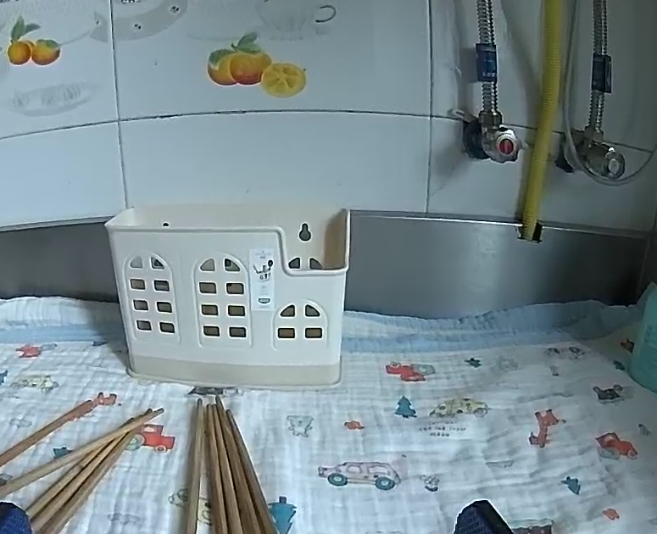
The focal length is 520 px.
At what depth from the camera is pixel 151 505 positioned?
294mm

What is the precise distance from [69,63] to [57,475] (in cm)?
42.5

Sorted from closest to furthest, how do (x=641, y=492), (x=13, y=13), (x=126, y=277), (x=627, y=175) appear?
(x=641, y=492)
(x=126, y=277)
(x=13, y=13)
(x=627, y=175)

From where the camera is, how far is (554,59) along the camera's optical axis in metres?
0.493

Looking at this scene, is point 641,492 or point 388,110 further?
point 388,110

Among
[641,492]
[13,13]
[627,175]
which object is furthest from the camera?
[627,175]

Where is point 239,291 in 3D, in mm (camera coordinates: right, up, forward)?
(-70, -19, 405)

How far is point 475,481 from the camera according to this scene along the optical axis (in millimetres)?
333

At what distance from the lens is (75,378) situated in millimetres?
431

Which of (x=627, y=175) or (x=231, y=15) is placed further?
(x=627, y=175)

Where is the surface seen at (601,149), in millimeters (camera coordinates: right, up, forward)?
(294, 135, 498)

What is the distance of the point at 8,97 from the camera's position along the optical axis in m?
0.491

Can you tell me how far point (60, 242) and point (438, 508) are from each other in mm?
467

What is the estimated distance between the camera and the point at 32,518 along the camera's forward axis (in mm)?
263

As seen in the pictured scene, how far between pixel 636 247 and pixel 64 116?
0.695 meters

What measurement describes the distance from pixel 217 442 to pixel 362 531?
128mm

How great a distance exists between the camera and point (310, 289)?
16.10 inches

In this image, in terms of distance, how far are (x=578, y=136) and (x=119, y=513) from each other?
581 millimetres

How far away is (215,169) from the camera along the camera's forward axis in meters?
0.547

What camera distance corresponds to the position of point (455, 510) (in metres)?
0.304

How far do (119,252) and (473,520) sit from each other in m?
0.372

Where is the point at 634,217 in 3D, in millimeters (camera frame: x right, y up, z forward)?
(401, 81, 598)
